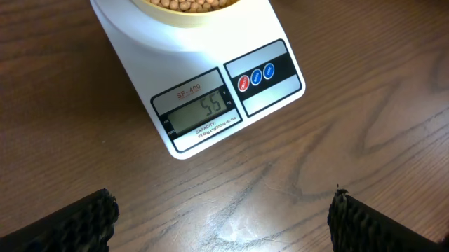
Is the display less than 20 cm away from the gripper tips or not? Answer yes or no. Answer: Yes
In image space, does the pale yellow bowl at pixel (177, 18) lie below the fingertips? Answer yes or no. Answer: No
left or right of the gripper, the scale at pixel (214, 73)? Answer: left
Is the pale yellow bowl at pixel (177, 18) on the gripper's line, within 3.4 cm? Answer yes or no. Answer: No
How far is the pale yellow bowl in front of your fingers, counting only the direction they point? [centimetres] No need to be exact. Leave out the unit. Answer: 10
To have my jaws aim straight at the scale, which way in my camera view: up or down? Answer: up
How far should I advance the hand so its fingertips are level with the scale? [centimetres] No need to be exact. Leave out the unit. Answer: 14
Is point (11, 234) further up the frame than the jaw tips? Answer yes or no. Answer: No
